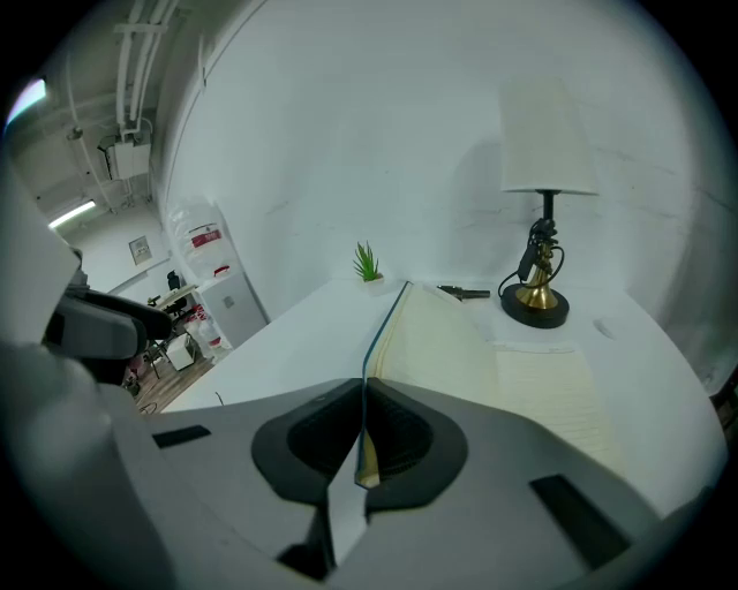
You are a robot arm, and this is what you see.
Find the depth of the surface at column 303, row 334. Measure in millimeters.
356
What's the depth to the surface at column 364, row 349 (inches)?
11.3
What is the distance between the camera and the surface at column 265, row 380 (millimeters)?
253
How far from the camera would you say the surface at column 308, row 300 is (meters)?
0.503
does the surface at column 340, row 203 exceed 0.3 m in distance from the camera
Yep.
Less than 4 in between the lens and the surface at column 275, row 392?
Nope.
